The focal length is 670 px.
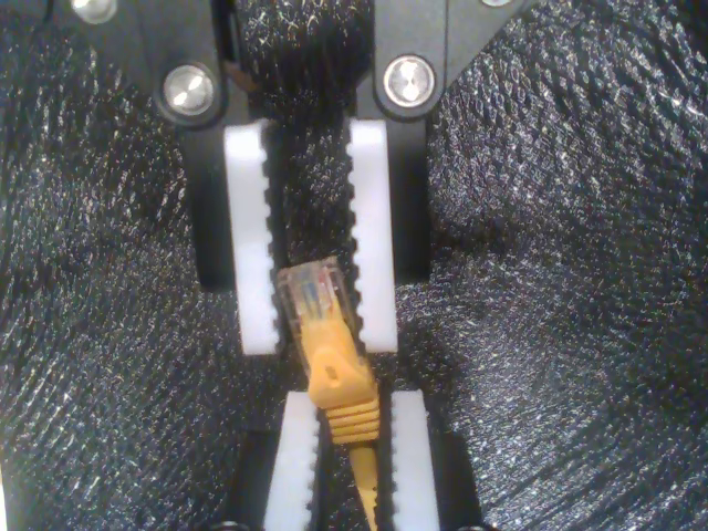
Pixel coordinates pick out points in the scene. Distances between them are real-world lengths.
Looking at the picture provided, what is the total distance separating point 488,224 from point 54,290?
265 mm

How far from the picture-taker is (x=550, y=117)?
39.7cm

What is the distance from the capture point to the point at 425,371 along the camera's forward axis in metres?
0.389

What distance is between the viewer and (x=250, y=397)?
1.294 ft

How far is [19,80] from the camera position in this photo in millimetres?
423

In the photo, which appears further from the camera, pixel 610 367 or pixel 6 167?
pixel 6 167

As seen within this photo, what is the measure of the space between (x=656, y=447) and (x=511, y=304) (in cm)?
10.9

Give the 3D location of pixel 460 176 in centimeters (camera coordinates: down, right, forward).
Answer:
(-5.1, 5.8, 39.8)

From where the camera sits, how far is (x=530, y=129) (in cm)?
39.7

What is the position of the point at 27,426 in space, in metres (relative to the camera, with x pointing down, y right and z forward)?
(0.098, -0.200, 0.406)

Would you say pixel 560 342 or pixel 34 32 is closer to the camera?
pixel 560 342

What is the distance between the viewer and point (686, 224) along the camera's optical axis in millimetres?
389

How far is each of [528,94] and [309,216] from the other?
14.8 cm

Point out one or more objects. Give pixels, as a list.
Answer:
- yellow boot [337,381]

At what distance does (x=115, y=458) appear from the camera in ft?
1.308

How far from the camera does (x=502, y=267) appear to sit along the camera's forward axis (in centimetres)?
39.2

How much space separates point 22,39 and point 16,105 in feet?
0.140
